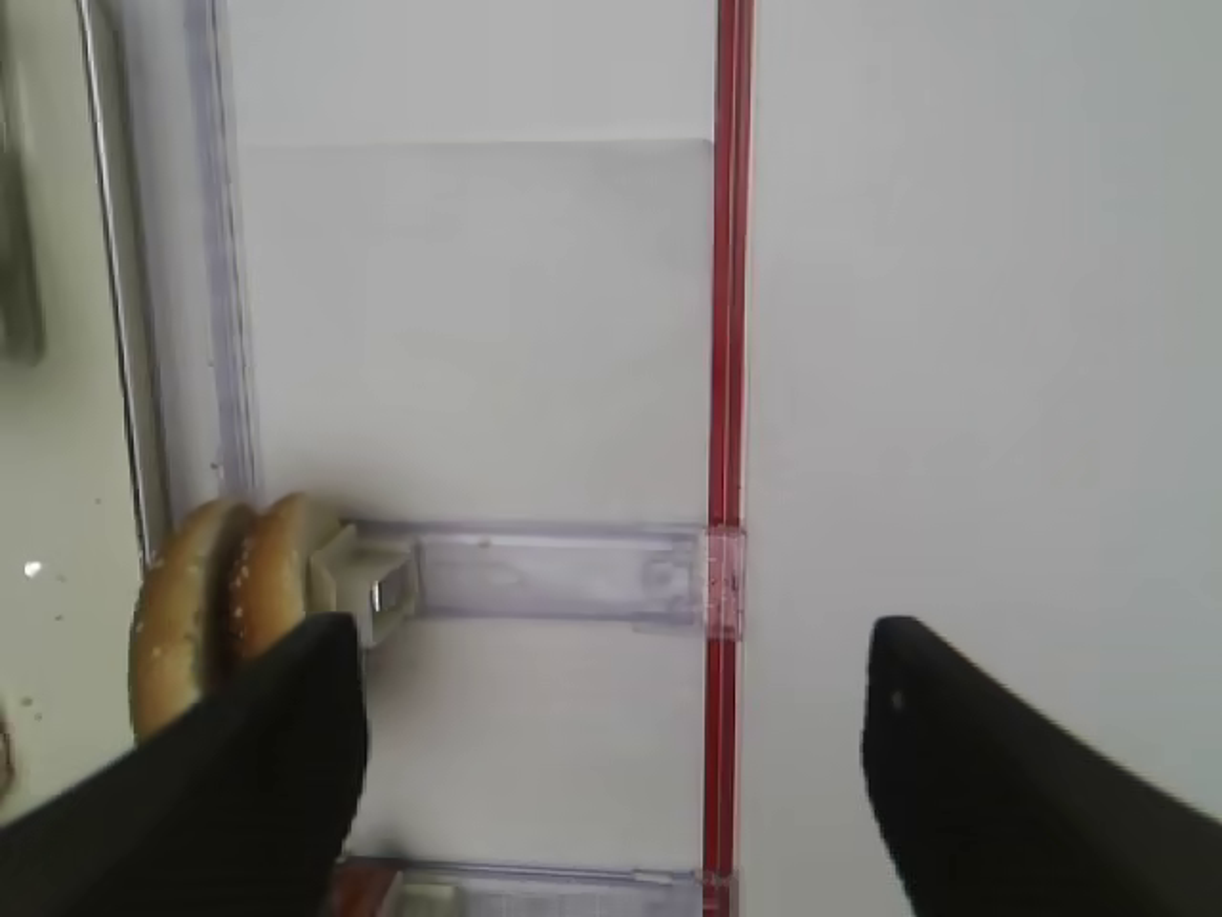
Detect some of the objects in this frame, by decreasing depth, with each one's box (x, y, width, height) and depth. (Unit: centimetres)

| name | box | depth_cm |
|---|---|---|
| clear plastic organizer | [80, 0, 661, 915] | 29.9 |
| brown bread bun | [229, 493, 113, 168] | 24.5 |
| brown bread bun | [128, 499, 128, 242] | 23.8 |

